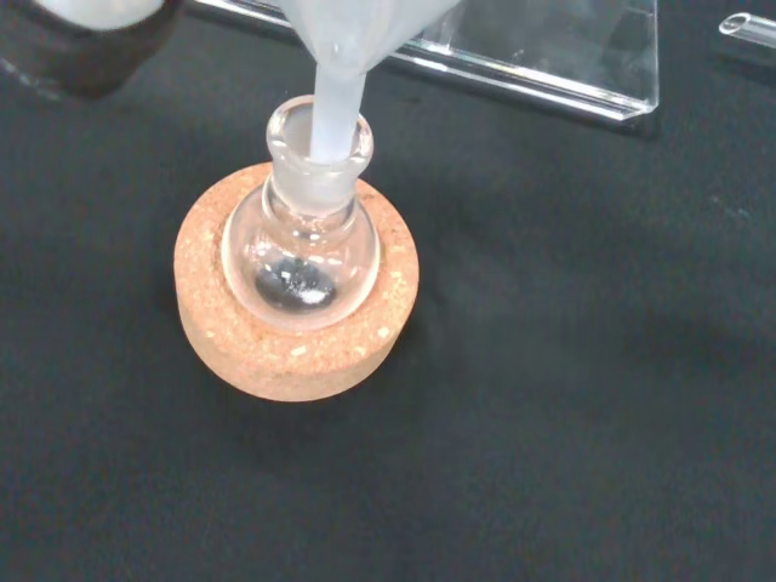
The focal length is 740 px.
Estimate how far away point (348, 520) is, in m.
0.232
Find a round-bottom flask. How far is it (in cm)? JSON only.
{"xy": [300, 245], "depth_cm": 21.4}
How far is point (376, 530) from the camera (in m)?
0.232
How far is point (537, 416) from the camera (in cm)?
26.1
